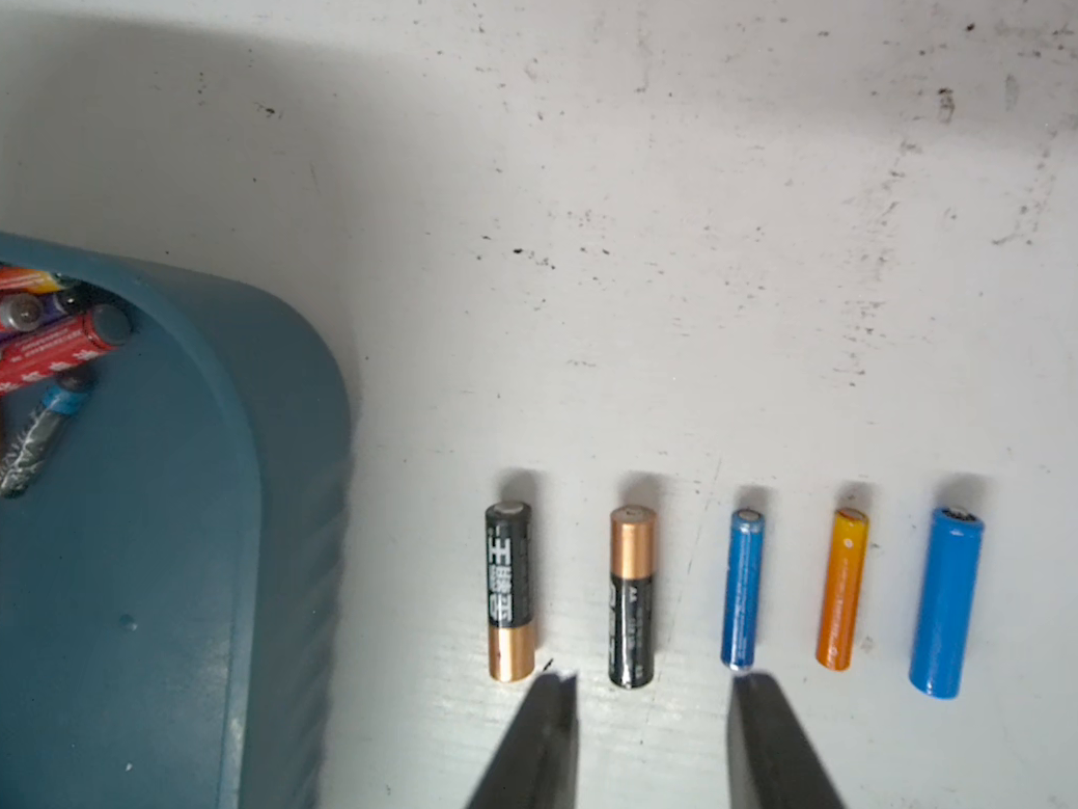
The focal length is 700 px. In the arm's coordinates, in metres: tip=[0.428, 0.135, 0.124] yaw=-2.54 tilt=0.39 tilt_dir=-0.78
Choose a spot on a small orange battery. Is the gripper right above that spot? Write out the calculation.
Small orange battery: pixel (852, 523)
Where the gripper would land: (667, 461)
Gap right in the image ≈ 0.054 m
Gap up in the image ≈ -0.013 m
Image right, in the arm's axes = (cos(yaw), sin(yaw)) = (cos(-2.54), sin(-2.54)) = (-0.824, -0.566)
Image up, in the arm's axes = (-sin(yaw), cos(yaw)) = (0.566, -0.824)
Move = gap right × image right + gap up × image up = 0.054 × (-0.824, -0.566) + (-0.013) × (0.566, -0.824) = (-0.052, -0.020) m
Goal = tip + move = (0.428, 0.135) + (-0.052, -0.020) = (0.376, 0.115) m
Distance to move = √((-0.052)² + (-0.020)²) = 0.056 m
Lined up (within 0.02 m)? 0.056 ≥ 0.02, so no
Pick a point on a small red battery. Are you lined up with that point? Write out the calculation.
Small red battery: pixel (90, 333)
Where the gripper would land: (667, 461)
Gap right in the image ≈ -0.173 m
Gap up in the image ≈ 0.035 m
Image right, in the arm's axes = (cos(yaw), sin(yaw)) = (cos(-2.54), sin(-2.54)) = (-0.824, -0.566)
Image up, in the arm's axes = (-sin(yaw), cos(yaw)) = (0.566, -0.824)
Move = gap right × image right + gap up × image up = -0.173 × (-0.824, -0.566) + 0.035 × (0.566, -0.824) = (0.162, 0.069) m
Goal = tip + move = (0.428, 0.135) + (0.162, 0.069) = (0.590, 0.204) m
Distance to move = √(0.162² + 0.069²) = 0.176 m
Lined up (within 0.02 m)? 0.176 ≥ 0.02, so no
